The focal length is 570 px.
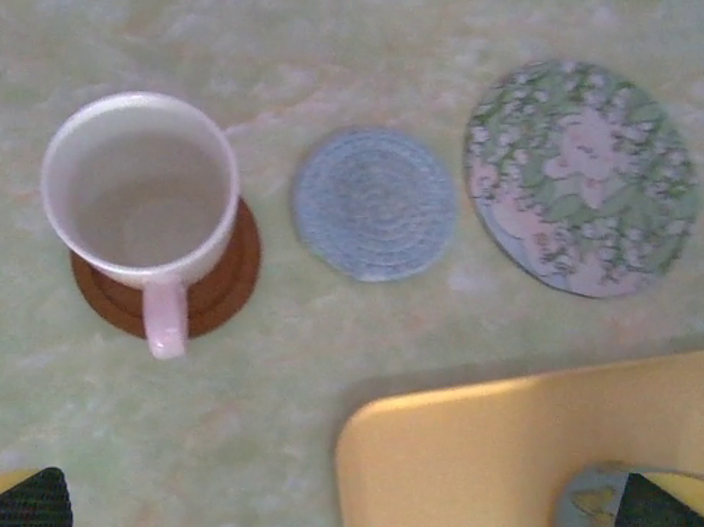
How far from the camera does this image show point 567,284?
39.3cm

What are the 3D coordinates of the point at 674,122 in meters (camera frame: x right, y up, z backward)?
(0.247, 0.108, -0.445)

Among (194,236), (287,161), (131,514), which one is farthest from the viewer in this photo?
(287,161)

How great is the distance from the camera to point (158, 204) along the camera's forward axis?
0.35 meters

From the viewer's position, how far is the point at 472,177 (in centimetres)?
39.6

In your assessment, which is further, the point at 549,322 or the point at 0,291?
the point at 549,322

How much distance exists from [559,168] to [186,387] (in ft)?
0.97

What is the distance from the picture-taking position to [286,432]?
335 millimetres

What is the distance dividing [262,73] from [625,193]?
27.1cm

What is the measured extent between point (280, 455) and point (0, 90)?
0.925ft

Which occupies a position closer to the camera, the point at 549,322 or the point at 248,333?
the point at 248,333

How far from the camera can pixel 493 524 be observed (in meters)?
0.34

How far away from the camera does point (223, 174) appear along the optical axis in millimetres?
263

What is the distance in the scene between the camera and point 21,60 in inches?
13.92

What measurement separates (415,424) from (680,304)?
21.6 cm

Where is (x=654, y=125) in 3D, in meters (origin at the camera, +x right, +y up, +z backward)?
(0.228, 0.104, -0.438)

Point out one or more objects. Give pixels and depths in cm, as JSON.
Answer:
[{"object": "tabletop", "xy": [90, 419], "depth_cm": 31.5}, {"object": "white cup", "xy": [142, 206], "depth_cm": 34.7}, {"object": "brown coaster", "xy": [226, 280], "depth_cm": 33.8}]

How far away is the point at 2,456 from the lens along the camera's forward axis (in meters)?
0.30
